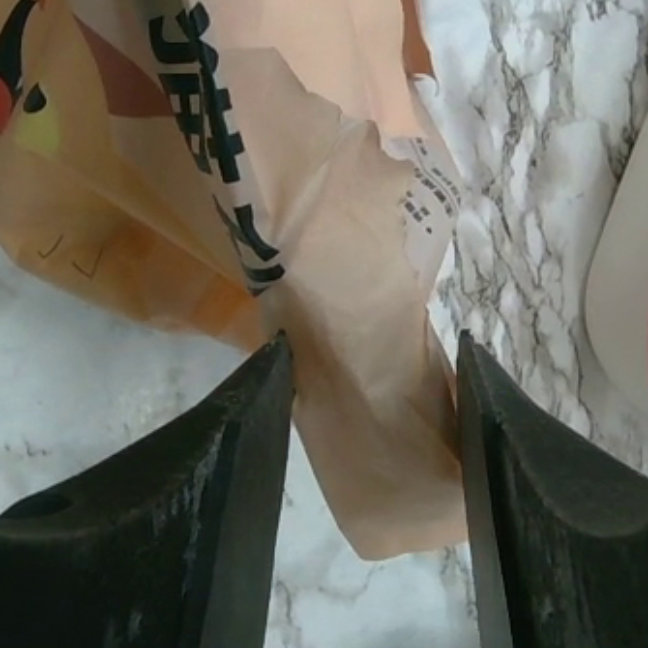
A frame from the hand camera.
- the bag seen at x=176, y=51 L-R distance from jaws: Left 0.033 m.
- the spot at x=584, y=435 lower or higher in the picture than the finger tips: Lower.
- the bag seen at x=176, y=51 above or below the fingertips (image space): Above.
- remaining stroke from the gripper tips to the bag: 0.031 m.
